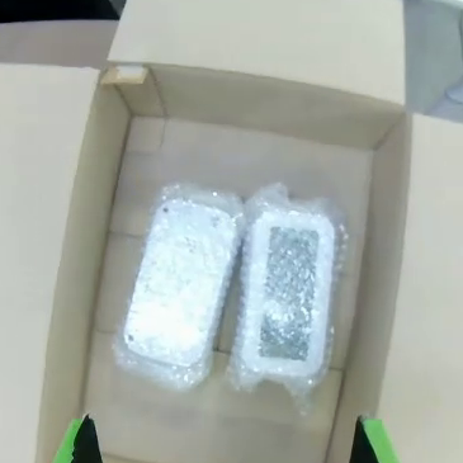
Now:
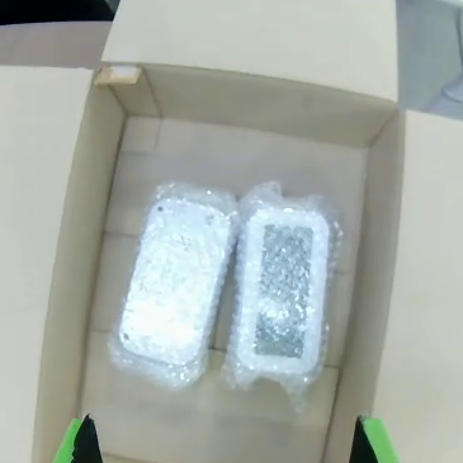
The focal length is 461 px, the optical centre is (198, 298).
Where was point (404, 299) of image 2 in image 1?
[409, 303]
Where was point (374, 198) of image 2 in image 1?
[379, 201]
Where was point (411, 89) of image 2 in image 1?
[415, 91]
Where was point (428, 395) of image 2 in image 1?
[432, 398]
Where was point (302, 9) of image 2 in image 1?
[309, 11]
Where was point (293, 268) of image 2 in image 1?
[299, 270]
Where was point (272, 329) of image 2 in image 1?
[277, 331]
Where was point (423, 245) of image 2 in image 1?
[428, 249]
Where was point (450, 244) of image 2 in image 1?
[456, 247]
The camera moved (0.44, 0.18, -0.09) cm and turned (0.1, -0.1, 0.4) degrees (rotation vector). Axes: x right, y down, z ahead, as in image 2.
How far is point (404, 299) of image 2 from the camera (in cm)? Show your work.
In image 1: (409, 303)
Lens distortion: too large to triangulate
Estimated depth ≈ 31.5 cm
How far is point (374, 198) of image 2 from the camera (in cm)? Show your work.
In image 1: (379, 201)
Lens distortion: too large to triangulate
Estimated depth ≈ 38.7 cm
